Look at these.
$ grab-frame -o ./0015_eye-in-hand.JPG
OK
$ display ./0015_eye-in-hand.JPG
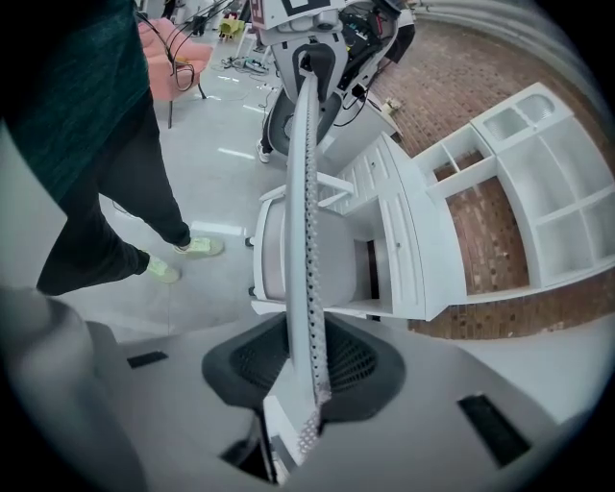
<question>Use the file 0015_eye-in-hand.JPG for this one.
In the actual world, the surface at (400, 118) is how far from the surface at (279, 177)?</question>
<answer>Roughly 155.8 centimeters</answer>
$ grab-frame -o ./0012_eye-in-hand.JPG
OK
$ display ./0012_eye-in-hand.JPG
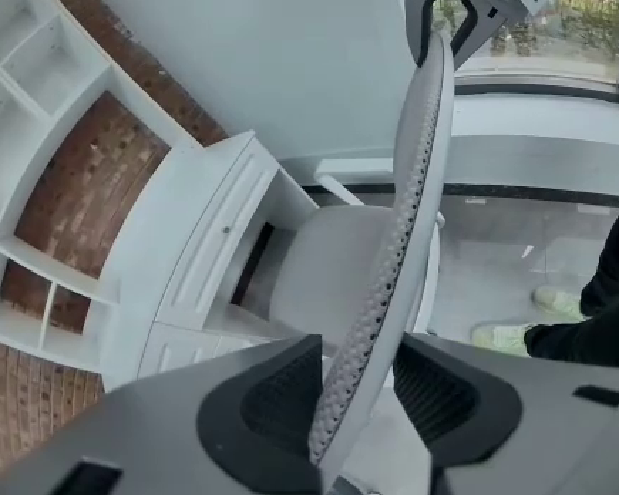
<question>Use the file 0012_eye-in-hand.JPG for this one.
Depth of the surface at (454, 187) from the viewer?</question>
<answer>Roughly 88.8 centimeters</answer>
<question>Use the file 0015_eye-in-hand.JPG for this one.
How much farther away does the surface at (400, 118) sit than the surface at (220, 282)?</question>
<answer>Roughly 40.6 centimeters</answer>
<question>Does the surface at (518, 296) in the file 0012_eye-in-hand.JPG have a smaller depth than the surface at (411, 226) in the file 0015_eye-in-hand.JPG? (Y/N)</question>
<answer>N</answer>
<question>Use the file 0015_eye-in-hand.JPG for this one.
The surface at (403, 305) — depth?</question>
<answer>Roughly 50.1 centimeters</answer>
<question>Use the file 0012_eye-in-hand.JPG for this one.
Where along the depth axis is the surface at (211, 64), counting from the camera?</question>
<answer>Roughly 74.2 centimeters</answer>
